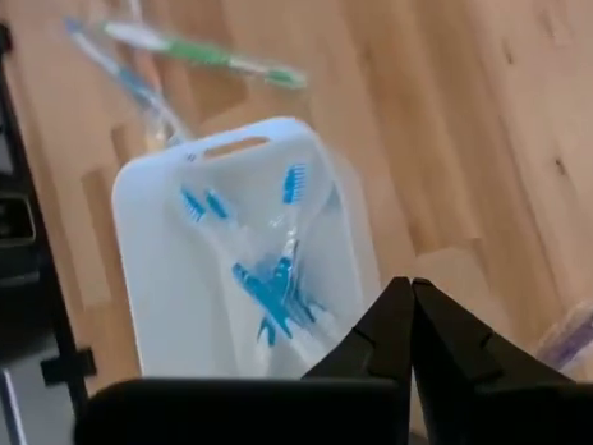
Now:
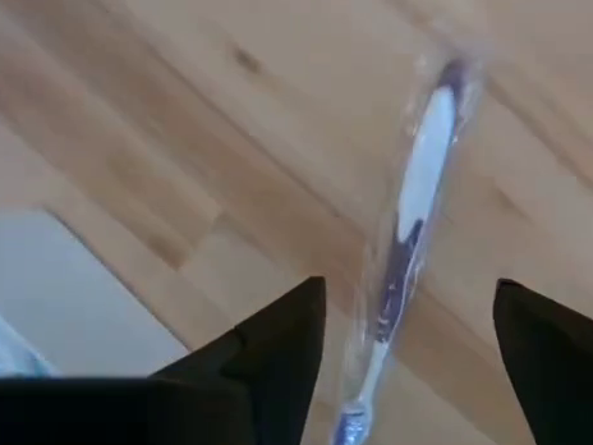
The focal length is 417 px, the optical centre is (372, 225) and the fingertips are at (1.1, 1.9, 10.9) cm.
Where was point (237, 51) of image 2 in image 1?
[557, 158]
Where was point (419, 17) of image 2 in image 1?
out of view
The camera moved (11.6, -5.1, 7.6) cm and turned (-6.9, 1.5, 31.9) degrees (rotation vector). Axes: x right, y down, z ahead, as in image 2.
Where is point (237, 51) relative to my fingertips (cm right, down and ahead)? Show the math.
In image 1: (557, 158)
Lens distortion: small
With the camera's turn undone = (557, 158) rotated by (6.9, -1.5, -31.9) degrees = (473, 20)
Parallax in x = 473 − 237 = 236 px
Pixels from centre = 473 − 372 = 101 px
Depth = (focal length × move right − pixels from centre × move ahead) / parallax = (417 × 11.6 − 101 × 7.6) / 236 = (4837.2 − 767.6) / 236 = 4069.6 / 236 = 17.2 cm
Right of the camera = (x − centre x) × depth / focal length = (237 − 372) × 17.2 / 417 = -5.6 cm
Down from the camera = (y − centre y) × depth / focal length = (51 − 225) × 17.2 / 417 = -7.2 cm
From the fingertips = (right, down, depth) − fingertips = (-5.6, -7.2, 17.2) − (1.1, 1.9, 10.9) = (-6.7, -9.1, 6.3) cm
Would closing now pinch that exact spot? no
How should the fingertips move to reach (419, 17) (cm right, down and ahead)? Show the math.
In image 1: out of view, so can't triangulate
Estimated depth ≈ 15.4 cm
Right of the camera = (x − centre x) × depth / focal length = (419 − 372) × 15.4 / 417 = 1.7 cm
Down from the camera = (y − centre y) × depth / focal length = (17 − 225) × 15.4 / 417 = -7.7 cm
From the fingertips = (right, down, depth) − fingertips = (1.7, -7.7, 15.4) − (1.1, 1.9, 10.9) = (0.6, -9.6, 4.5) cm
Would closing now pinch that exact spot? no
